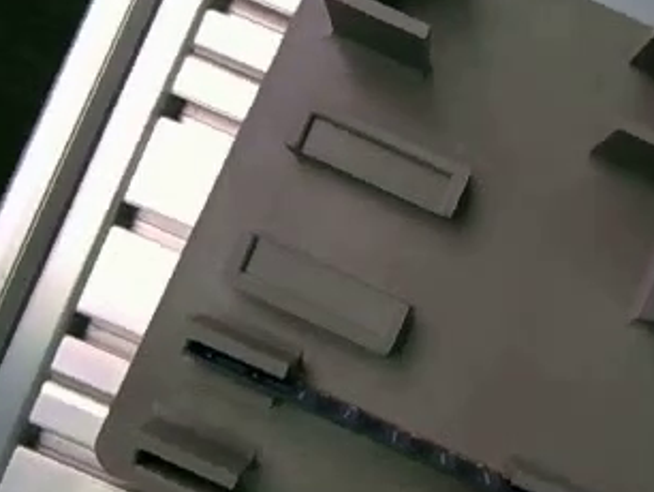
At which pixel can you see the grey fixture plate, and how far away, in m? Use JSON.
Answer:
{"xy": [561, 266], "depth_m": 0.271}

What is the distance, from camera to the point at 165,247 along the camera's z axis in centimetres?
29.2

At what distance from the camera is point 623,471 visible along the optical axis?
0.267m

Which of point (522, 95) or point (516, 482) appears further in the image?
point (522, 95)

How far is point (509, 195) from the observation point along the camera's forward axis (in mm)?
273

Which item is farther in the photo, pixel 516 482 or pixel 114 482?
pixel 114 482

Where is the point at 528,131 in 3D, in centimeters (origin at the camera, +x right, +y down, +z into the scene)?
(6.6, -3.8, 27.3)

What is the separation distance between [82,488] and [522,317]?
156 mm

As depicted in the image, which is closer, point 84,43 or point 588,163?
point 588,163

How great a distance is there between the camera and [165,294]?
285mm

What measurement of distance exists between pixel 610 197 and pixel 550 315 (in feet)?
0.142

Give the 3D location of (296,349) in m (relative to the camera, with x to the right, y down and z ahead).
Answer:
(-0.009, 0.034, 0.277)

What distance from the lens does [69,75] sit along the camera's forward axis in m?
0.297

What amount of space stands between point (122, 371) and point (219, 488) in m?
0.055

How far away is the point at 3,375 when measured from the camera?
0.295 metres

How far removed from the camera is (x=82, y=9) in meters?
1.137

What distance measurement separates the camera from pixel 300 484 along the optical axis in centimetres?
27.7

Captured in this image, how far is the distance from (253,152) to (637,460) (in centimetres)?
16.2
